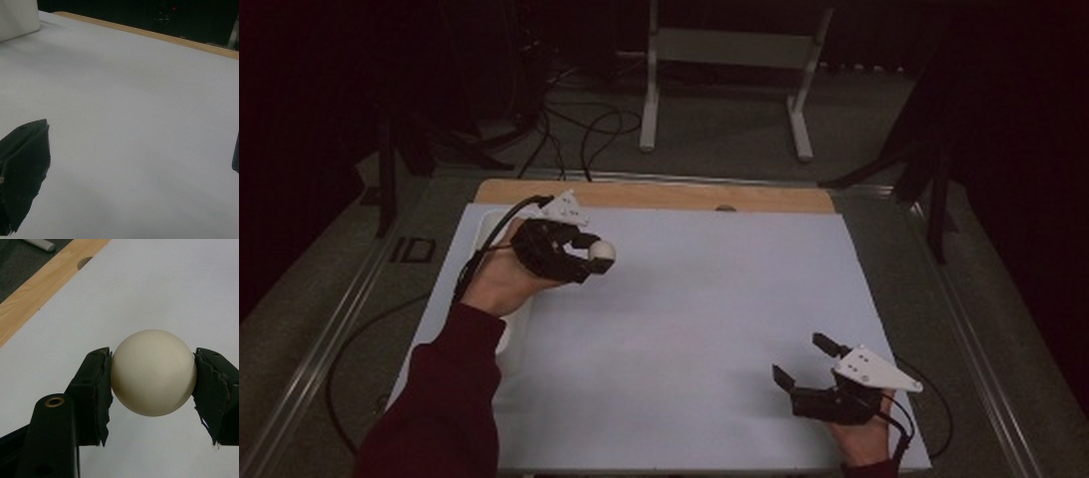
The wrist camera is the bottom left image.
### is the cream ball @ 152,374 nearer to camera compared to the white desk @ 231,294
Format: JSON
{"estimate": true}

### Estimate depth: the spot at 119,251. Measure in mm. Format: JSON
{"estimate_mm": 435}

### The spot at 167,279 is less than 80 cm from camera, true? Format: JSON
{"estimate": true}

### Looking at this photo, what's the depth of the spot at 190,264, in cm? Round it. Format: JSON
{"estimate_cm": 40}

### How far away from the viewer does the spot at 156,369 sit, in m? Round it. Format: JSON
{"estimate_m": 0.09}

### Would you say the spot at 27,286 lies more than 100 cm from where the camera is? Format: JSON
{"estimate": false}

